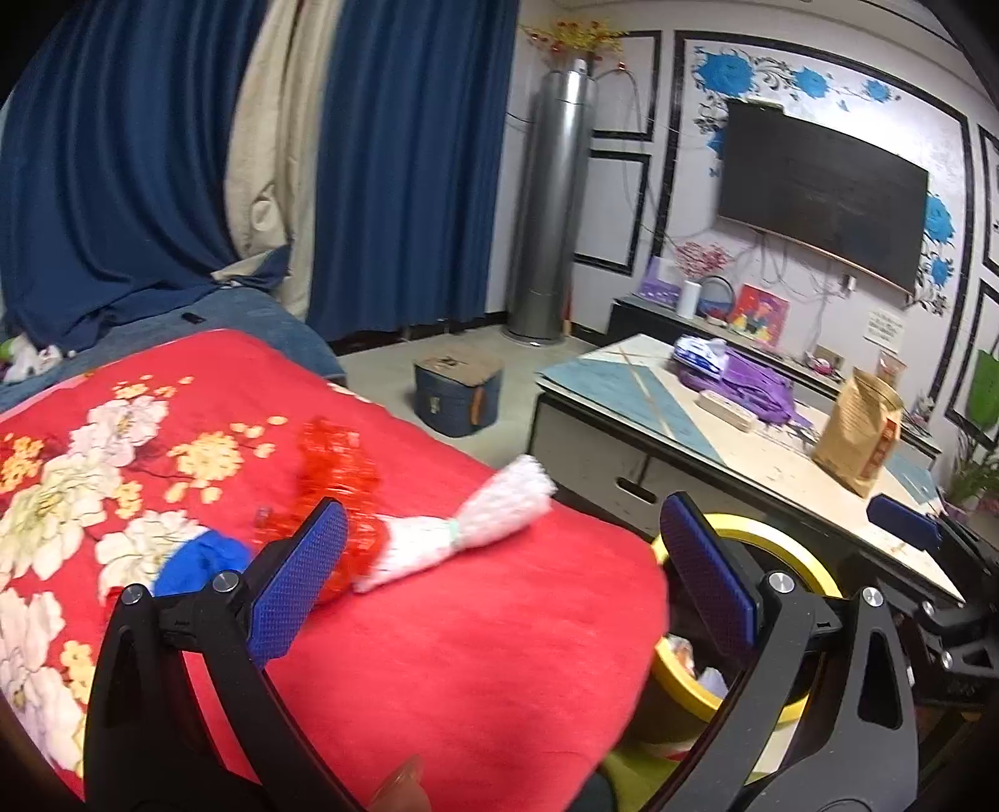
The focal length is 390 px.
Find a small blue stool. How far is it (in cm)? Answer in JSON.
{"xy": [459, 393], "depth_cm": 131.5}
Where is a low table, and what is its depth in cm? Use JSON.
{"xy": [705, 437], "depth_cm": 73.3}
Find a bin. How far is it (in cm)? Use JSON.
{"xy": [749, 531], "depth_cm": 37.1}
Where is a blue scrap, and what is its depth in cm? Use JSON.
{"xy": [193, 562], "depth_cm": 14.6}
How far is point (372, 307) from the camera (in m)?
1.89
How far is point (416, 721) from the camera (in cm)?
13.3
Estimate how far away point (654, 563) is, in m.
0.27
